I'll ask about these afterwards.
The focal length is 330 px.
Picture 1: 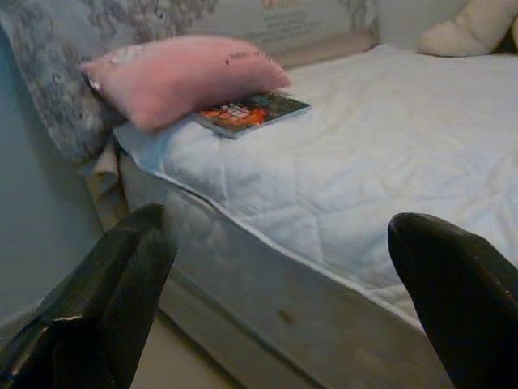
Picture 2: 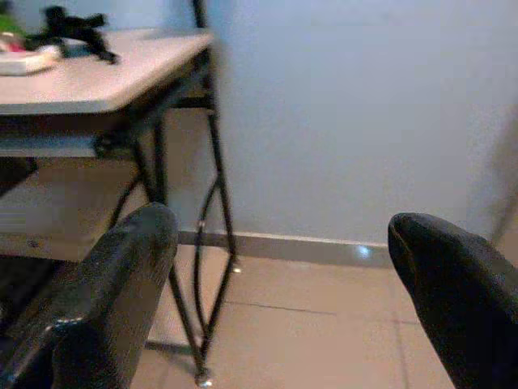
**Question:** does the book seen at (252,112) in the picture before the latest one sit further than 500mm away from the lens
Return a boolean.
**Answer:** True

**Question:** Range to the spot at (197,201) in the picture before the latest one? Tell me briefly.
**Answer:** 555mm, roughly.

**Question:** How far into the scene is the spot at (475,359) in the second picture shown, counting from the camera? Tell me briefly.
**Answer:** Roughly 65mm from the viewpoint.

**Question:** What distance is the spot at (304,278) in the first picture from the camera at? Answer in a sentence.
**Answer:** It's 420mm away.

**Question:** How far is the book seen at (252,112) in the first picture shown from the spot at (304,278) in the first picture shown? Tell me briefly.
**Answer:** Estimated: 347mm.

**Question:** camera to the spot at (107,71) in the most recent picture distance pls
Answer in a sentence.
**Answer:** Its depth is about 428mm.

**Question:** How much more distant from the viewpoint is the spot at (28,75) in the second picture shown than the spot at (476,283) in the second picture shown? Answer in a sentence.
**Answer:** That's about 371mm.

